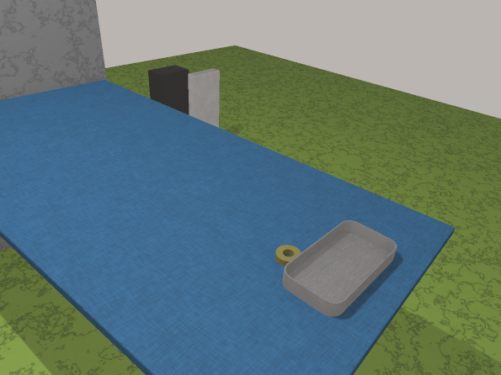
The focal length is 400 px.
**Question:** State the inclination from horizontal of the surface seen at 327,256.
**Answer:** 0°

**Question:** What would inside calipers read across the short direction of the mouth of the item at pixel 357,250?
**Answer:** 0.17m

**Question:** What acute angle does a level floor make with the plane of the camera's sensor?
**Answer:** 59°

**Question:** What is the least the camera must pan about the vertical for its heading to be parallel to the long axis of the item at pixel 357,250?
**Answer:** 41°

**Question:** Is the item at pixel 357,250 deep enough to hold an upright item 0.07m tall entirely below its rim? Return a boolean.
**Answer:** false

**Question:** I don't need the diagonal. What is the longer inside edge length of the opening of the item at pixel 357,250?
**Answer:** 0.33m

